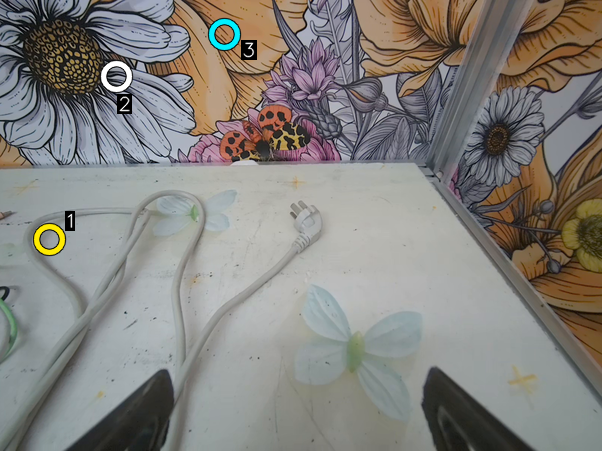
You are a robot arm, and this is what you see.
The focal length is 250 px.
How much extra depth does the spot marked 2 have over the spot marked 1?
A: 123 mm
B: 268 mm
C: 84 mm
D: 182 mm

C: 84 mm

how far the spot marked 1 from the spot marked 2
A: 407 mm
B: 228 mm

B: 228 mm

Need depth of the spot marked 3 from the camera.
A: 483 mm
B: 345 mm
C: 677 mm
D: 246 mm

B: 345 mm

